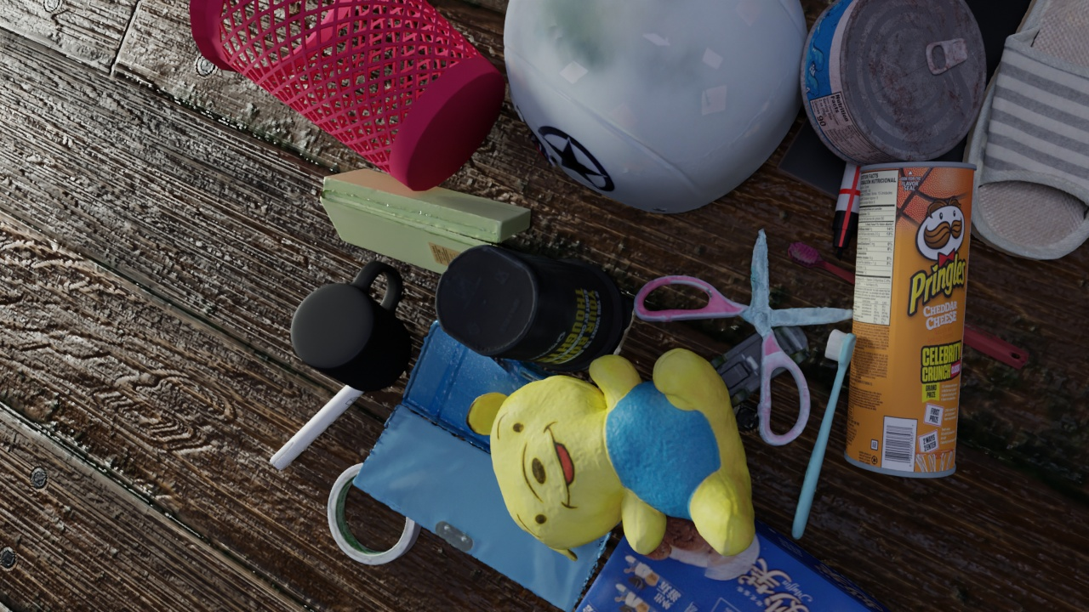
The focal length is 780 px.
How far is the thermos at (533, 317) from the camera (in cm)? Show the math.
Edges: (436, 288), (628, 325)
Physical size across the line of sight ≈ 14.7 cm
Size in pixels = √((628 - 436)² + (325 - 288)²) = 196 px
Depth = focal length · physical size / size in pixels = 780 · 14.7 / 196 = 58.5 cm
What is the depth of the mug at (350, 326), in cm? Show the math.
Edges: (370, 261), (370, 392)
Physical size across the line of sight ≈ 11.9 cm
Size in pixels = 392 - 261 = 131 px
Depth = focal length · physical size / size in pixels = 780 · 11.9 / 131 = 70.9 cm
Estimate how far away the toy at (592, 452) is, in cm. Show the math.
Edges: (470, 427), (737, 427)
Physical size across the line of sight ≈ 19.9 cm
Size in pixels = 737 - 470 = 267 px
Depth = focal length · physical size / size in pixels = 780 · 19.9 / 267 = 58.1 cm
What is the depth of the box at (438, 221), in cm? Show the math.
Edges: (323, 179), (525, 230)
Physical size across the line of sight ≈ 19.0 cm
Size in pixels = √((525 - 323)² + (230 - 179)²) = 208 px
Depth = focal length · physical size / size in pixels = 780 · 19.0 / 208 = 71.2 cm
